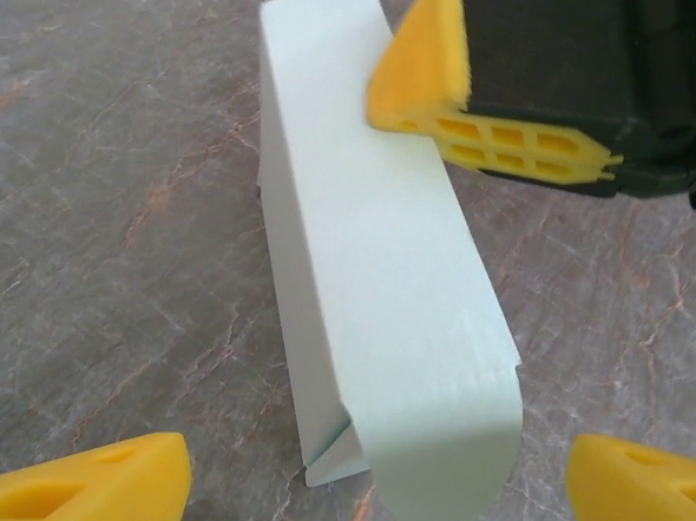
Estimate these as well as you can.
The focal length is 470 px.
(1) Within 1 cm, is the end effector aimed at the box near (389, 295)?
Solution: nope
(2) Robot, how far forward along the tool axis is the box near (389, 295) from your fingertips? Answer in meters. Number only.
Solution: 0.028
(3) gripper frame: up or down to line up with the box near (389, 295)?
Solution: up
